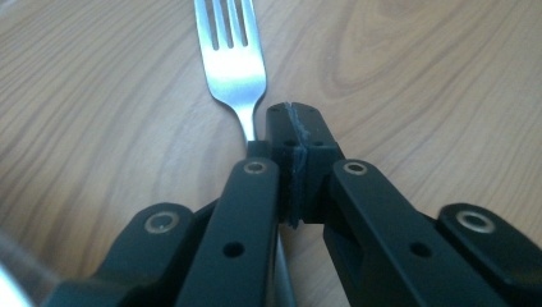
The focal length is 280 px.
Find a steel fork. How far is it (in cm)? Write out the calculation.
Location: (232, 60)
Opposite edges: (204, 73), (264, 63)
Size in pixels = √((264 − 204)² + (73 − 63)²) = 61 px
Actual size ≈ 2.4 cm
Distance from the camera = focal length × actual size / size in pixels = 280 × 2.4 / 61 = 11.0 cm
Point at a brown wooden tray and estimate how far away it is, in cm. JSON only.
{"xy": [414, 70], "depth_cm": 12.4}
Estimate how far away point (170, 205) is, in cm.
6.8
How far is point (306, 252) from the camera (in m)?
0.109
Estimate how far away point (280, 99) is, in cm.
11.4
